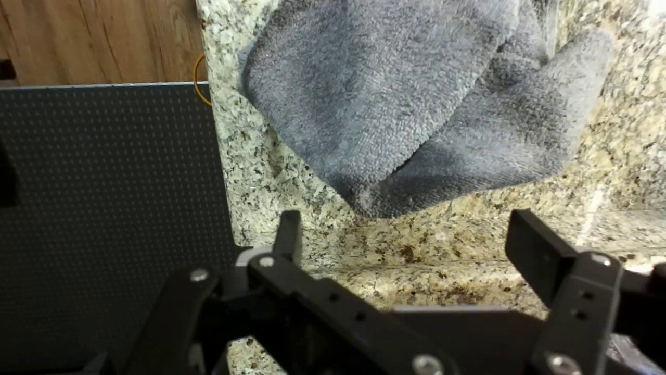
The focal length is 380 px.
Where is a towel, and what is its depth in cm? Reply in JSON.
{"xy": [380, 94], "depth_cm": 23.4}
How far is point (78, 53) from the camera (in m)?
1.119
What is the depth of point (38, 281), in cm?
147.2
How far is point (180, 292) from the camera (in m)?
0.100
